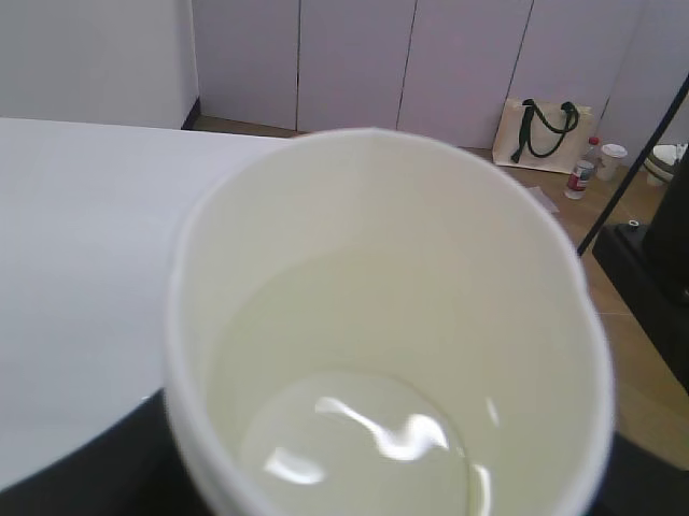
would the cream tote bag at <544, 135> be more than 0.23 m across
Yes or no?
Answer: yes
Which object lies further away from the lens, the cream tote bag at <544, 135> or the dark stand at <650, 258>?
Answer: the cream tote bag
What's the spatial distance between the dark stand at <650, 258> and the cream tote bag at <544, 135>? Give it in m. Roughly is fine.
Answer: 2.0 m
